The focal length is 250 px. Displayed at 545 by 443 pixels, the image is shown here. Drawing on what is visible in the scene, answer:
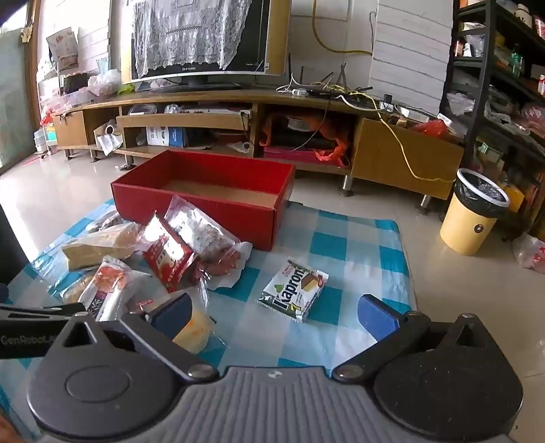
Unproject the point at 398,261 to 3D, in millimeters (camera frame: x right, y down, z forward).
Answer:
(195, 39, 368)

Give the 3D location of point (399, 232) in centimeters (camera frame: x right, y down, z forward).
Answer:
(23.2, -0.9, 43.8)

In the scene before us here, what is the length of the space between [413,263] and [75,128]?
6.345ft

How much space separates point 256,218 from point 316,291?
0.400ft

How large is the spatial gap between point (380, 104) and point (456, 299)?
793 millimetres

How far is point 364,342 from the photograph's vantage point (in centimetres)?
25.8

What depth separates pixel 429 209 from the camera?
1.039m

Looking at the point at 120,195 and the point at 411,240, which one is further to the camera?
the point at 411,240

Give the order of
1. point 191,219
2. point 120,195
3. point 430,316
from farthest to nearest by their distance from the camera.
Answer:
point 430,316, point 120,195, point 191,219

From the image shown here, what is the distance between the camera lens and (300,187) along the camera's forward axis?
109.2cm

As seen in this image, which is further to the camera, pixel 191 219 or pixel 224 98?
pixel 224 98

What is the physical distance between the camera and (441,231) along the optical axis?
910 mm

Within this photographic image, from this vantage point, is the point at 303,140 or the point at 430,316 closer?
the point at 430,316

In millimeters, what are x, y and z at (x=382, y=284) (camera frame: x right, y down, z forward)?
(148, 66, 328)

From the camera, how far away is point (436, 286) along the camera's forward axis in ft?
2.258

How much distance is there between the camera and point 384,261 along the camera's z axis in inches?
14.44

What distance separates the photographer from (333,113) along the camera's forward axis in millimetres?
962

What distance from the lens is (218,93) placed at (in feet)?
2.964

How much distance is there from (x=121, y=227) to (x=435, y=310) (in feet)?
2.563

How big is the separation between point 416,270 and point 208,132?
1.080 m

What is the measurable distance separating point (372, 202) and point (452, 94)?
70.2cm

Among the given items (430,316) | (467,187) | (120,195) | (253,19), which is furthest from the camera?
(253,19)

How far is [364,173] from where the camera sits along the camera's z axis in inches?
35.86
